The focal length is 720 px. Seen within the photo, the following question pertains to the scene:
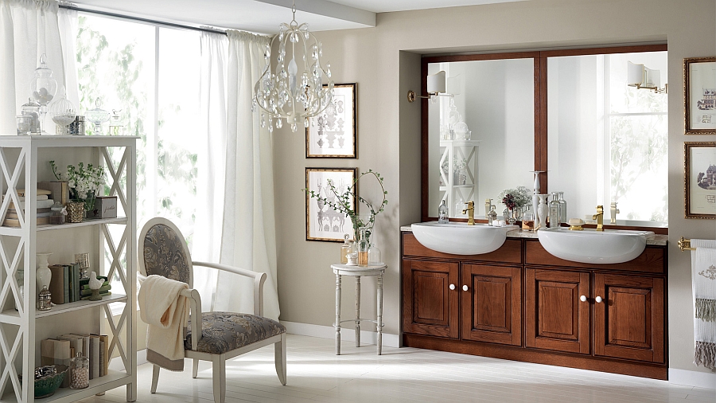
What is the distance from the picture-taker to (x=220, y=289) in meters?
5.48

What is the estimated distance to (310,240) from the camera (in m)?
5.84

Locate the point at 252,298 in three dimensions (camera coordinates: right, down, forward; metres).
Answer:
(-0.84, 0.77, 5.74)

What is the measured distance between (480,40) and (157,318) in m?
2.90

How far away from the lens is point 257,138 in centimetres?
576

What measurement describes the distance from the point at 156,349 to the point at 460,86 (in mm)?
2975

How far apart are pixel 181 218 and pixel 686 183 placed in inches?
138

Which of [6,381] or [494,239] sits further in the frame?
[494,239]

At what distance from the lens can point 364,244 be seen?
17.3 ft

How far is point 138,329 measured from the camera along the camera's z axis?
5.04 metres

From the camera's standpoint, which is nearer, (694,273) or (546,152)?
(694,273)

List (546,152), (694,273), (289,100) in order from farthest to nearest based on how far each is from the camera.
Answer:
(546,152)
(694,273)
(289,100)

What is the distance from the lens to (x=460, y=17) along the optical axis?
519 cm

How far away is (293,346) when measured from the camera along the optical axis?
219 inches

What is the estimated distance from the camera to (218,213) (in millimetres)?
5496

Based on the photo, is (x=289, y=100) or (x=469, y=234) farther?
(x=469, y=234)

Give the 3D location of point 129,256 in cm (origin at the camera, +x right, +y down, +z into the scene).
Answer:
(-136, 32, 428)

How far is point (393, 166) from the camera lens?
215 inches

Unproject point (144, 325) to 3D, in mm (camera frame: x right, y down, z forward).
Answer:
(-1507, 873, 5082)

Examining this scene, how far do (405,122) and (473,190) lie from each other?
29.6 inches

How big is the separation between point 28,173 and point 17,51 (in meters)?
0.78

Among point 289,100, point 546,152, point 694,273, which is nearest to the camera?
point 289,100

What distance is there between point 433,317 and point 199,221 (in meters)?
1.89
